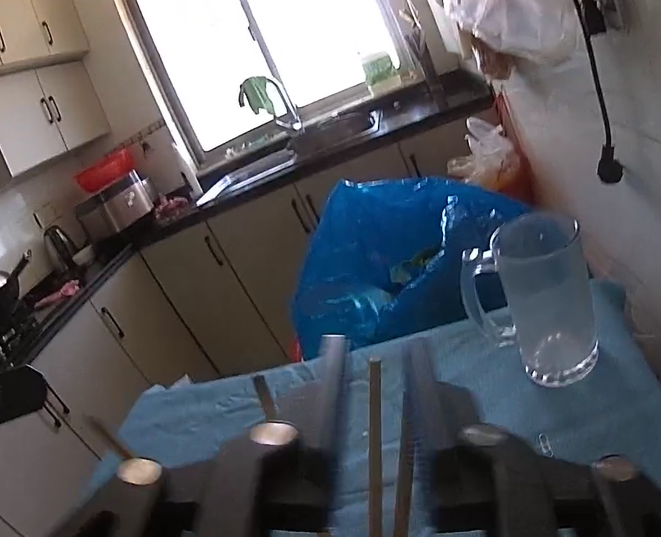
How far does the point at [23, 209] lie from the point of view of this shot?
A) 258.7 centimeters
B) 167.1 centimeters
B
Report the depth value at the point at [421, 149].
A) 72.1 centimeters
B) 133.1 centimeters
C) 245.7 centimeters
B
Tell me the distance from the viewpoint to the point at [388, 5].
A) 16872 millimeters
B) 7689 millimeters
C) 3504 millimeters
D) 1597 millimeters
D
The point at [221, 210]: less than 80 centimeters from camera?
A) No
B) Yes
A
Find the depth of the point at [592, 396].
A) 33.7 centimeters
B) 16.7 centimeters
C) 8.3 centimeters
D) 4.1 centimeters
A
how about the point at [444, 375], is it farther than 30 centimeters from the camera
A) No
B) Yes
B
